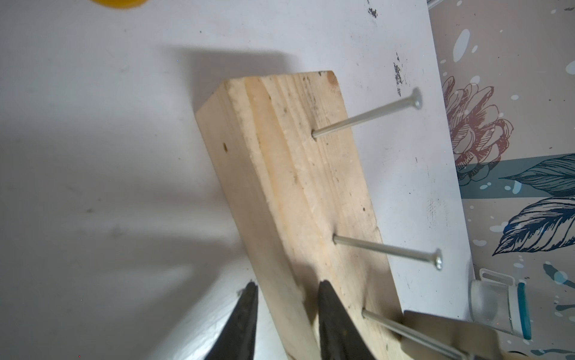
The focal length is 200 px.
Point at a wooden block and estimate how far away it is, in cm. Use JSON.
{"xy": [292, 180], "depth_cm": 9.4}
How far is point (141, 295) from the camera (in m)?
0.085
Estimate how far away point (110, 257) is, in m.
0.080
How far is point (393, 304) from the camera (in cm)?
13.4
